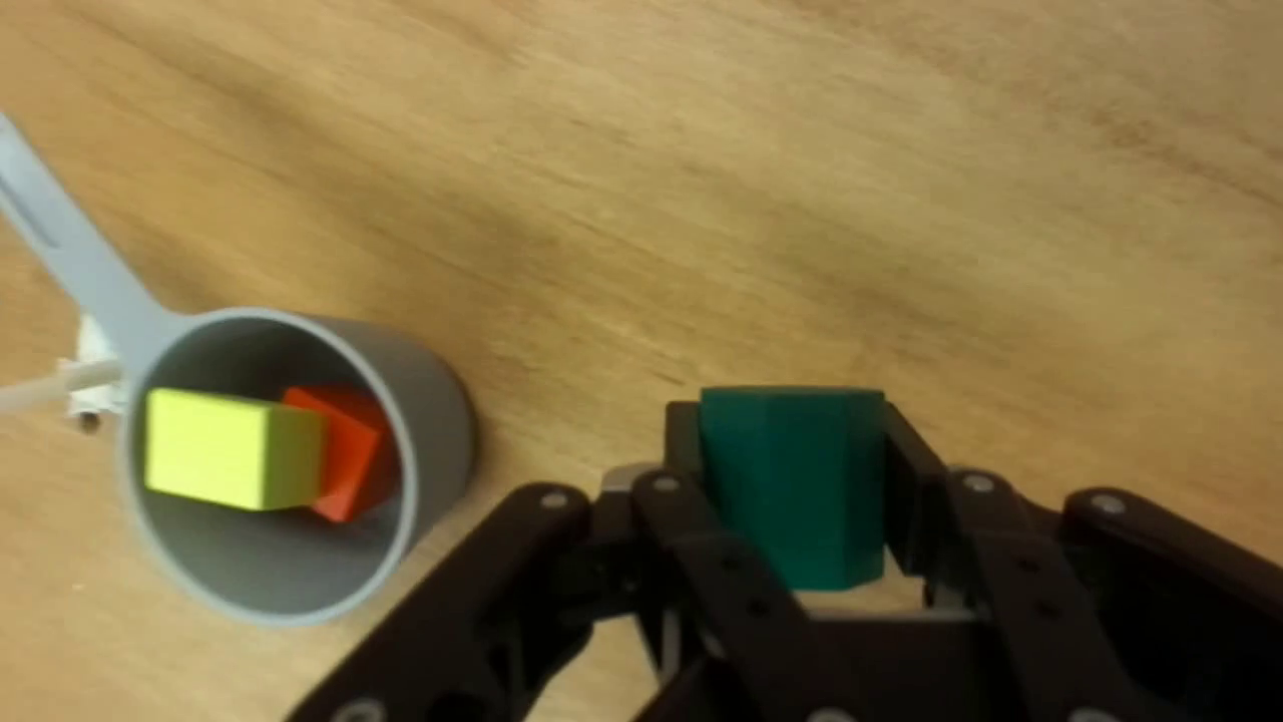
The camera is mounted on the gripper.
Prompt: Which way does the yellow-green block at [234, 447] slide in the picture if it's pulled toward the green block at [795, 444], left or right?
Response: Right

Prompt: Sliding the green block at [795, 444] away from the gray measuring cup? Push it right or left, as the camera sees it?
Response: Right

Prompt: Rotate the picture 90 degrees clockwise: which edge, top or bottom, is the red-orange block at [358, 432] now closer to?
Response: Top

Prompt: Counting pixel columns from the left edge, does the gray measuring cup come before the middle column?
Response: Yes

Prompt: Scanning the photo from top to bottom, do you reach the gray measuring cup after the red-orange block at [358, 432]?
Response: Yes

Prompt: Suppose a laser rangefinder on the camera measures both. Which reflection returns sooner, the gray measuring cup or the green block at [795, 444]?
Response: The green block

